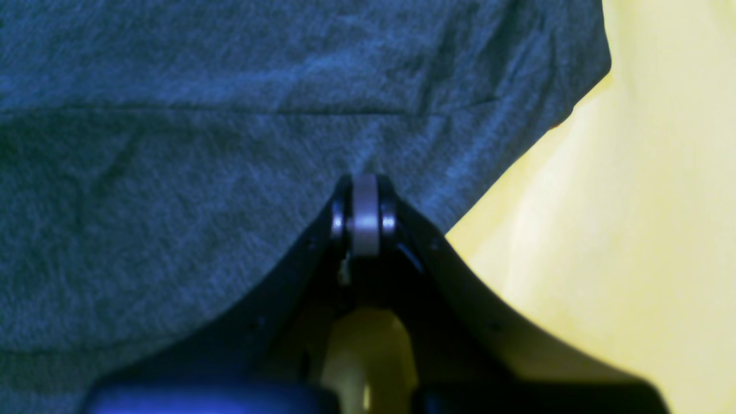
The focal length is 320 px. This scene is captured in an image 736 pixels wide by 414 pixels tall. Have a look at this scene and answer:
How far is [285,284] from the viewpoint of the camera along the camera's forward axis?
0.221 ft

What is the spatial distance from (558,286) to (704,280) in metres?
0.078

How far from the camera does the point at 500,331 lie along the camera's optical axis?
2.26 inches

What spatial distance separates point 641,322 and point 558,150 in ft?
0.270

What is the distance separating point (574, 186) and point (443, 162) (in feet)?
0.202

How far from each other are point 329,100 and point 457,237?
0.223 feet

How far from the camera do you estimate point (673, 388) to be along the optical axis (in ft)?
0.444

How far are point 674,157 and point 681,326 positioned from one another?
76 millimetres

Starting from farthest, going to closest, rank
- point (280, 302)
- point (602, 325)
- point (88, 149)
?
point (602, 325), point (88, 149), point (280, 302)

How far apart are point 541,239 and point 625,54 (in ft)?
0.322

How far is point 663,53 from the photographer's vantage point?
149 mm

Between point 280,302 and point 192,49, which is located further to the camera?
point 192,49

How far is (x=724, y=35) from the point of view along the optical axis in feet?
0.518

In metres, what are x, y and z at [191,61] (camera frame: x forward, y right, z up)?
(0.106, -0.060, 0.049)

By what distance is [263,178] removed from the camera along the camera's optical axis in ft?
0.340

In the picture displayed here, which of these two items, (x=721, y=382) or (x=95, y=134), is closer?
(x=95, y=134)

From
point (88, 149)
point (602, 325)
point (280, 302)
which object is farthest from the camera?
point (602, 325)

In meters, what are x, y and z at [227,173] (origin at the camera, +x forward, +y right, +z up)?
(0.102, -0.046, 0.011)

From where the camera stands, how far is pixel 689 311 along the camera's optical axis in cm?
13.9

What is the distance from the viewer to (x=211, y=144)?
0.102 meters

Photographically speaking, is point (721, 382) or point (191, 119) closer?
point (191, 119)

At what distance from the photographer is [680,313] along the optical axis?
0.452 feet

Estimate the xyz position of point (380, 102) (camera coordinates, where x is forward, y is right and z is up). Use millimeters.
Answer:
(112, 4, 37)
